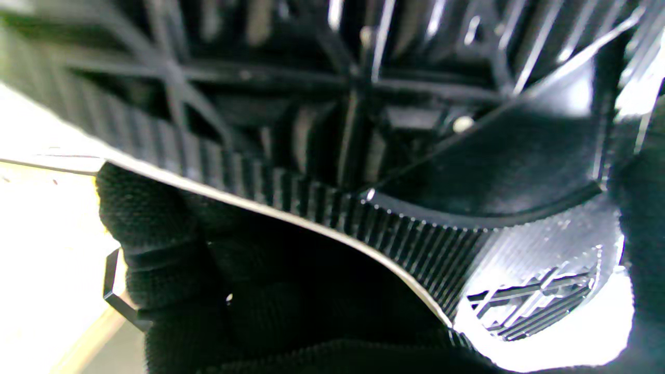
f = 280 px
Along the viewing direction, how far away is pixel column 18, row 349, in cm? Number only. 31.3
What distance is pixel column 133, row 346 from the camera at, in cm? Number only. 45.8
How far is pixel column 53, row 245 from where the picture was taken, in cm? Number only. 24.0
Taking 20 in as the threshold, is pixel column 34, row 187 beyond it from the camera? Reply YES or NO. NO.
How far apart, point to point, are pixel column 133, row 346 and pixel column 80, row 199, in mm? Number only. 364
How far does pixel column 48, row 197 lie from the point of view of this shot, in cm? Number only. 19.8
